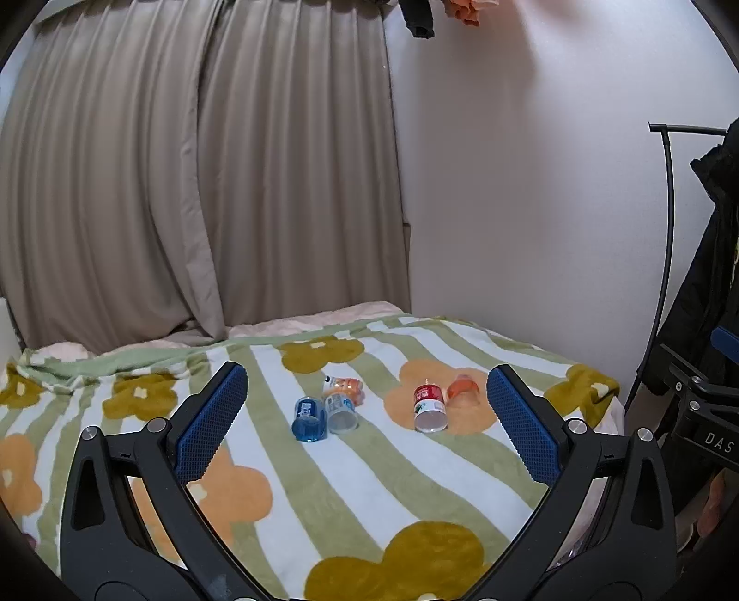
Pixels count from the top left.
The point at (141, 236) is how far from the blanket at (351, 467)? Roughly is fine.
about 944 millimetres
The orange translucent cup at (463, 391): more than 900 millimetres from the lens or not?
no
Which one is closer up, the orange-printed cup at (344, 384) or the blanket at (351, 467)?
the blanket
